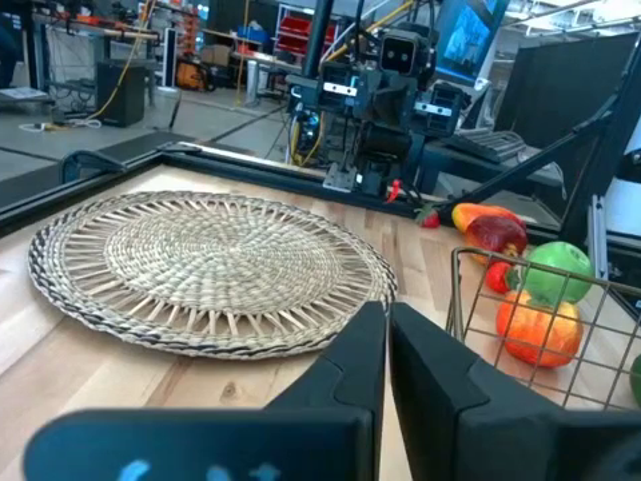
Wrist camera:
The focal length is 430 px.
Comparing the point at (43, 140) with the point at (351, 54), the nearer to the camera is the point at (351, 54).
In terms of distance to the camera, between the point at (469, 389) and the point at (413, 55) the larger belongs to the point at (413, 55).
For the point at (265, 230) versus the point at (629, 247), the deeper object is the point at (629, 247).
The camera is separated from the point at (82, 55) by 130.9 inches.
